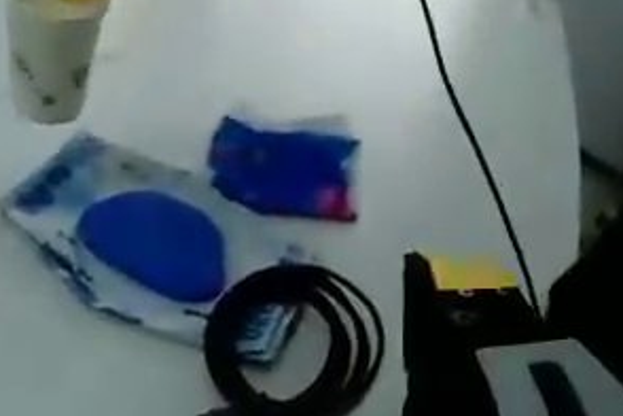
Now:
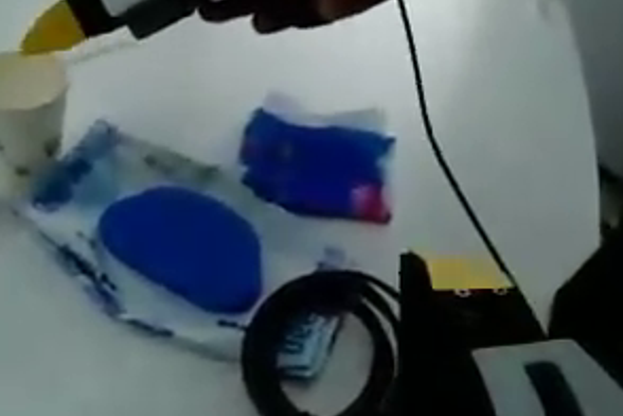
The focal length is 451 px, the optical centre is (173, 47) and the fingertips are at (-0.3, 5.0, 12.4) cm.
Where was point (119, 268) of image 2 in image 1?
[95, 263]
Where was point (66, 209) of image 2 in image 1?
[48, 210]
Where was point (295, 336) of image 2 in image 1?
[254, 324]
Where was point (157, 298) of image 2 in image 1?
[129, 289]
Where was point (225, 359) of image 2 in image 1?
[189, 345]
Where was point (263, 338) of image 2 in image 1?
[224, 326]
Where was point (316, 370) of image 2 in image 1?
[272, 355]
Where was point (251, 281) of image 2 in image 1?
[215, 274]
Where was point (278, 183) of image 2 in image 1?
[245, 185]
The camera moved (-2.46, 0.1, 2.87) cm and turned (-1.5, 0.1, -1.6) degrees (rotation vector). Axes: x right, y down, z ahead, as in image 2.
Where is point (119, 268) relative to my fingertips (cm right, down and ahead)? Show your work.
Same point in image 1: (95, 263)
Lens distortion: too large to triangulate
Depth: about 24.8 cm
Right of the camera: about -3.3 cm
Down from the camera: about 13.3 cm
Offset = (right, down, depth) - fingertips = (-3.3, 13.3, 24.8) - (-0.3, 5.0, 12.4) = (-3.0, 8.3, 12.4) cm
Would the fingertips close on that exact spot? no
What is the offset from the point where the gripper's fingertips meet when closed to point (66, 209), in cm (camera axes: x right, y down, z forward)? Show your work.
Same point in image 1: (48, 210)
Lens distortion: too large to triangulate
Depth: about 27.9 cm
Right of the camera: about -7.1 cm
Down from the camera: about 10.7 cm
Offset = (right, down, depth) - fingertips = (-7.1, 10.7, 27.9) - (-0.3, 5.0, 12.4) = (-6.8, 5.7, 15.5) cm
Would the fingertips close on that exact spot? no
